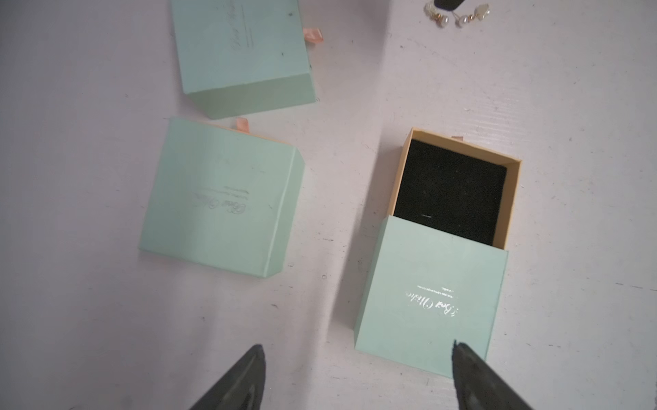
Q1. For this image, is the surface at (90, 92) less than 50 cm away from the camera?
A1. yep

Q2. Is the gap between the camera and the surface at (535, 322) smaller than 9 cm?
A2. nope

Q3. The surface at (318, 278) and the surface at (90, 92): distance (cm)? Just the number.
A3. 25.0

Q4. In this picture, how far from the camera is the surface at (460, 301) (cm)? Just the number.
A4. 16.3

